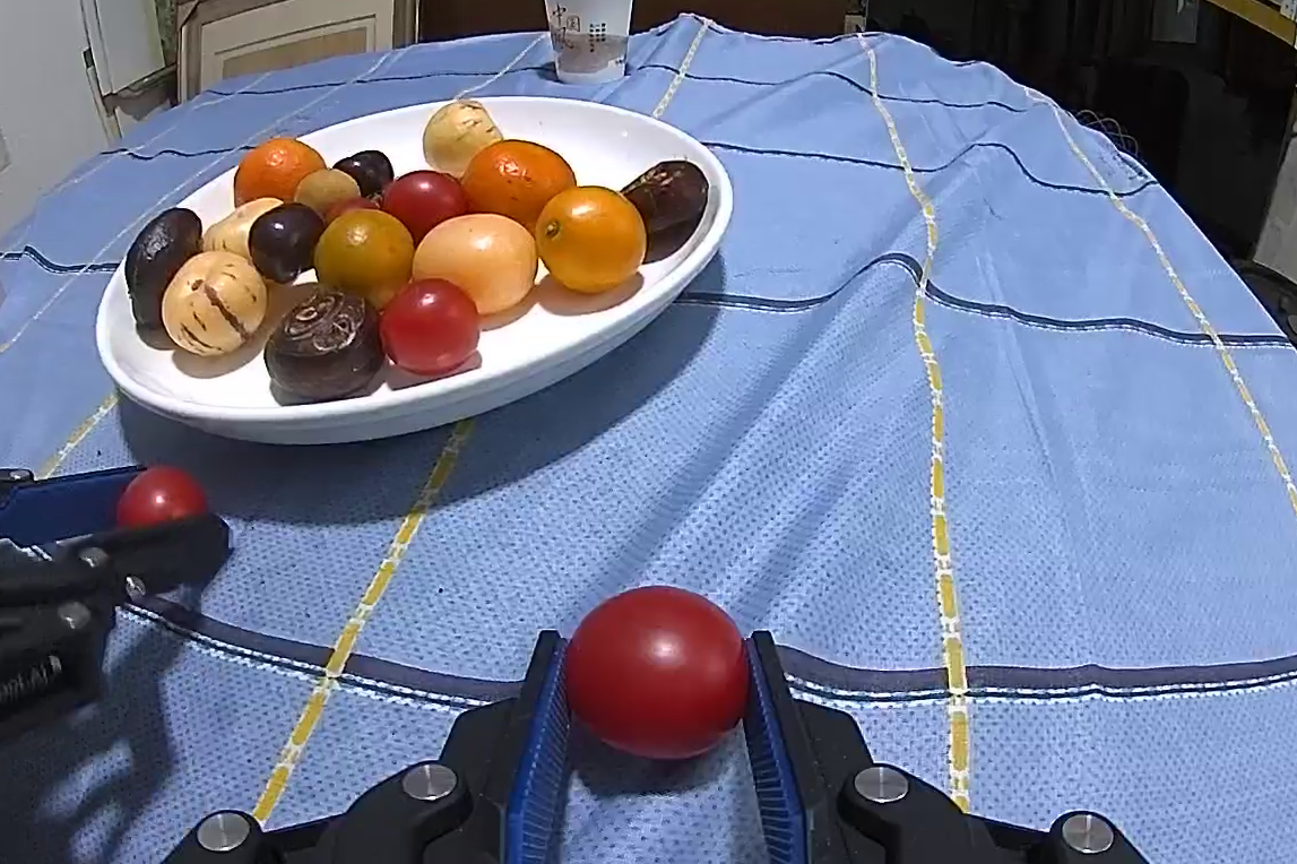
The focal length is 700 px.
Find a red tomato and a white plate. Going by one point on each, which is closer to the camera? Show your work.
Red tomato: at (656, 663), depth ≈ 10.7 cm
White plate: at (216, 382), depth ≈ 20.8 cm
Compare the depths: 10.7 < 20.8
Closer: red tomato
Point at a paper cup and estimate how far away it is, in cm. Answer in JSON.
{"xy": [587, 9], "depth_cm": 41.8}
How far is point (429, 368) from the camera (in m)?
0.198
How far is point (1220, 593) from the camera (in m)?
0.157
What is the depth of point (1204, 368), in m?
0.225
